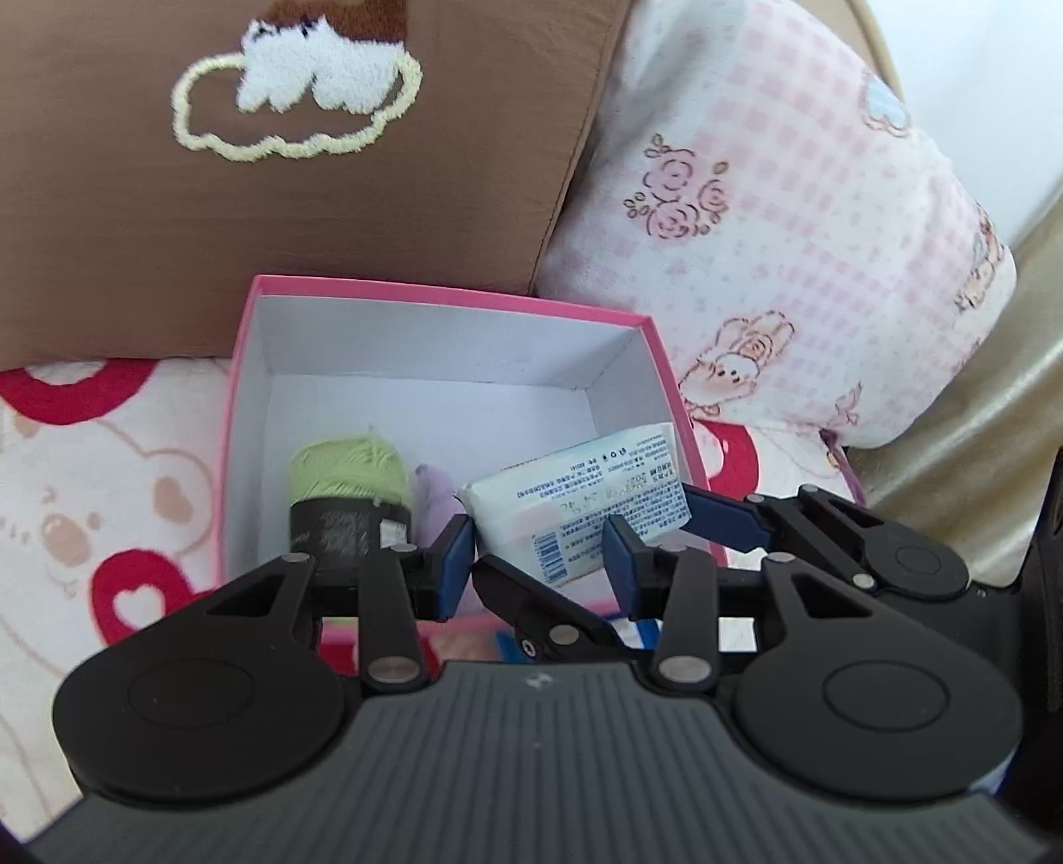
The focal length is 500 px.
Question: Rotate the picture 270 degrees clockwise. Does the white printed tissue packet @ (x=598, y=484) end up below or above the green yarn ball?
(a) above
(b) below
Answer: (a)

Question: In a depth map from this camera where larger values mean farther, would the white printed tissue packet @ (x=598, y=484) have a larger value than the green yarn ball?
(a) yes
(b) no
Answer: (b)

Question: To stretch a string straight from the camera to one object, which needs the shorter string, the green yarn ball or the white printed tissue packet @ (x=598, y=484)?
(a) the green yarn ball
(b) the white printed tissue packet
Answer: (b)

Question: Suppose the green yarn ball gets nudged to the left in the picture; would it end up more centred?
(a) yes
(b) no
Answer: (b)

